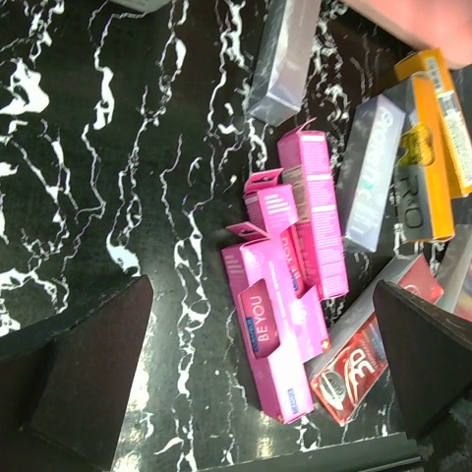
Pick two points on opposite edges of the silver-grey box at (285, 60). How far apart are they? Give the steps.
Actual size ≈ 4.9 cm
Opposite edges: (259, 54), (308, 65)
Size in the image = √((308 - 259)² + (65 - 54)²) = 50 px
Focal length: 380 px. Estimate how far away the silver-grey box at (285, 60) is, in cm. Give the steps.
Distance = focal length · actual size / size in the image = 380 · 4.9 / 50 = 37.2 cm
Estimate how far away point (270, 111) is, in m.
0.360
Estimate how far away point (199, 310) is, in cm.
33.4
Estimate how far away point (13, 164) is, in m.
0.272
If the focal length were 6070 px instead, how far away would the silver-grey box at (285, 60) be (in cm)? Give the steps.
Distance = focal length · actual size / size in the image = 6070 · 4.9 / 50 = 594.9 cm
